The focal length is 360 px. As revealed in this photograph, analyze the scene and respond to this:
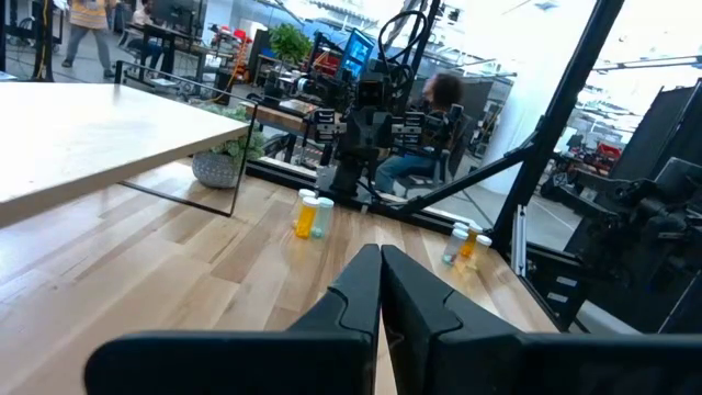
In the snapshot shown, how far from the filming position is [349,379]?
3.5 cm

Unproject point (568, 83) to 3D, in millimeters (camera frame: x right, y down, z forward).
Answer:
(411, -222, 671)

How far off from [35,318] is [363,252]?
335 millimetres

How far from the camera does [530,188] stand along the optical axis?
28.96 inches

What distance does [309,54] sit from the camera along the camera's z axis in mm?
1925

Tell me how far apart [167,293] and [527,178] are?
2.222 feet

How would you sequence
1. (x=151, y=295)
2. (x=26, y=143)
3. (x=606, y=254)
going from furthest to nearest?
(x=606, y=254), (x=151, y=295), (x=26, y=143)

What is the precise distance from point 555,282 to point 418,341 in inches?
33.87

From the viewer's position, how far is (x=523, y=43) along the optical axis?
15.001ft

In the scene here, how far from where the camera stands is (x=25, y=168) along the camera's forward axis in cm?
21.3

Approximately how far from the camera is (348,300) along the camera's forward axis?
6.8 cm

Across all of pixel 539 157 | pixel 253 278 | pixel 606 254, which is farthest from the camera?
pixel 606 254

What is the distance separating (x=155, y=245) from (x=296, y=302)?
0.608 feet

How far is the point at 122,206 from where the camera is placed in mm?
483

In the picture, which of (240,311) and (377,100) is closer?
(240,311)

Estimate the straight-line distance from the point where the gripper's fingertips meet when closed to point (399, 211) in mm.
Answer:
667

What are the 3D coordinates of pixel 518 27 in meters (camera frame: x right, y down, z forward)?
(2.130, -2.226, 4.546)

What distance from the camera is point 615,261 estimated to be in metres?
0.78

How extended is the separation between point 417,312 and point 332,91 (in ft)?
5.94

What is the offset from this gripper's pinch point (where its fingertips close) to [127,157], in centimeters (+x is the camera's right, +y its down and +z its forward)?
(-18.1, -5.2, 15.8)

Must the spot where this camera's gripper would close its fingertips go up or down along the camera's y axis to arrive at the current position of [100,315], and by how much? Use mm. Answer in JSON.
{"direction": "down", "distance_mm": 82}

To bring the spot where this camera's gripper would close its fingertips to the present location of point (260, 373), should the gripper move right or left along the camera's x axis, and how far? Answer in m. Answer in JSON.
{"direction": "left", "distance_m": 0.019}

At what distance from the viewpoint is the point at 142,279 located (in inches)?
14.35

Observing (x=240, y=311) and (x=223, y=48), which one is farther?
(x=223, y=48)

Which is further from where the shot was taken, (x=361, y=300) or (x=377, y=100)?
(x=377, y=100)

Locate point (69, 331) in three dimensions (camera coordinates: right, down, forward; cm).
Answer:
(-23.0, 10.7, 28.5)

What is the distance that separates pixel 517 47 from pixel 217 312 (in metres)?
5.26
